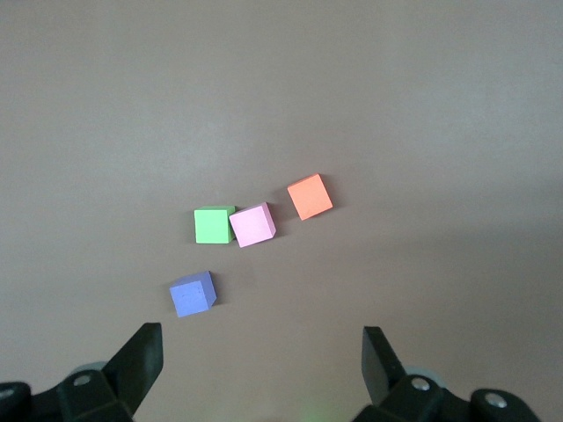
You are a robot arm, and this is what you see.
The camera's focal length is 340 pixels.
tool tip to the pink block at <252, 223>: 17.7 inches.
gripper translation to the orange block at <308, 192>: Right 2.0 inches; up 2.4 inches; forward 17.1 inches.
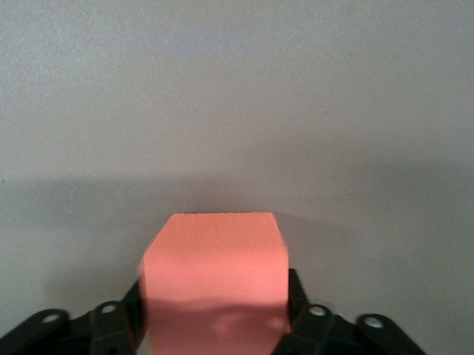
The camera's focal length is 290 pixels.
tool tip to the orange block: 2.1 inches.
